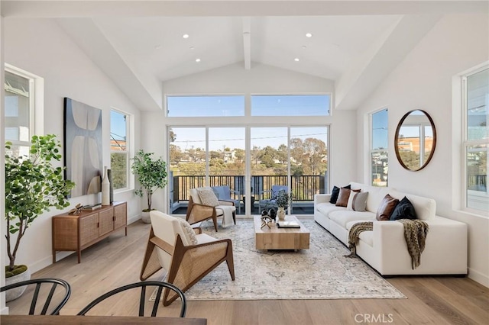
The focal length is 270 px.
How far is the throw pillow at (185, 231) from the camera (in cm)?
270.7
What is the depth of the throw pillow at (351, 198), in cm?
504.3
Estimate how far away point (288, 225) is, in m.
4.12
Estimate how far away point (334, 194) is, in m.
5.63
